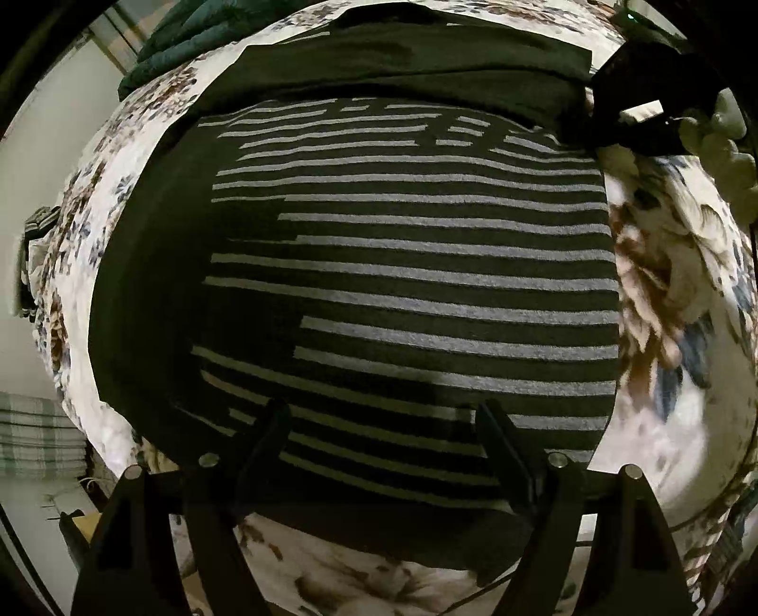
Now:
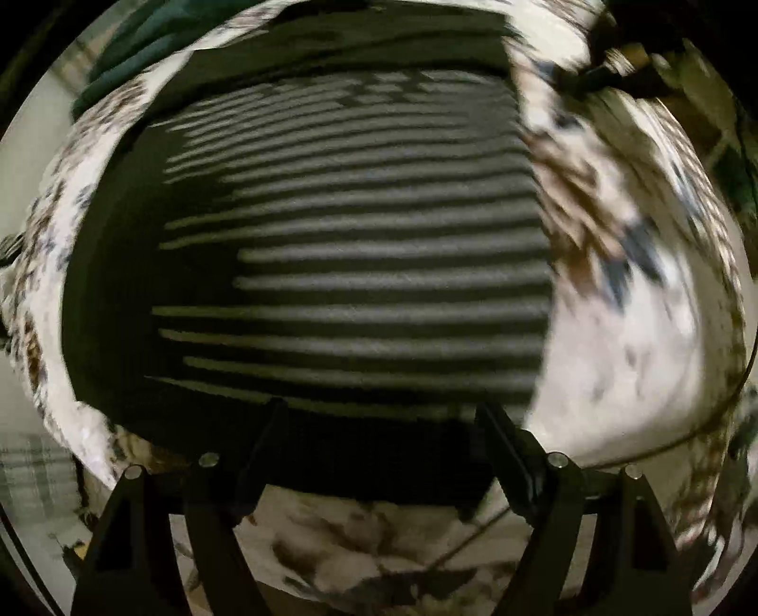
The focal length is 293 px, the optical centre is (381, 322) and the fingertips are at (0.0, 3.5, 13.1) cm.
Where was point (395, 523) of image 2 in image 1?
[417, 578]
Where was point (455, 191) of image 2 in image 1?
[526, 256]
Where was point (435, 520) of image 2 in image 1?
[455, 581]
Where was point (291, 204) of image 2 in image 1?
[348, 240]
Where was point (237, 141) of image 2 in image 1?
[293, 165]
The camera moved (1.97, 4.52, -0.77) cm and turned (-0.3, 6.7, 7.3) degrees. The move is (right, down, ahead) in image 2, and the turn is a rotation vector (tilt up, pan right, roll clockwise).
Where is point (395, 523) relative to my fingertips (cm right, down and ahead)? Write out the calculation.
Same point in image 1: (417, 578)
Lens distortion: too large to triangulate
Estimated depth: about 14.6 cm
Right of the camera: about 0.8 cm
Down from the camera: about 12.2 cm
From the fingertips = (right, down, depth) - fingertips = (0.8, 12.2, 14.6) - (0.0, 3.5, 13.1) = (0.8, 8.7, 1.5) cm
Between the fingers? no
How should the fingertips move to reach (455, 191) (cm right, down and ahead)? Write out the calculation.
Same point in image 1: (526, 256)
Lens distortion: too large to triangulate
Estimated depth: about 16.3 cm
Right of the camera: about 4.5 cm
Down from the camera: about -8.0 cm
From the fingertips = (right, down, depth) - fingertips = (4.5, -8.0, 16.3) - (0.0, 3.5, 13.1) = (4.5, -11.5, 3.2) cm
Between the fingers? no
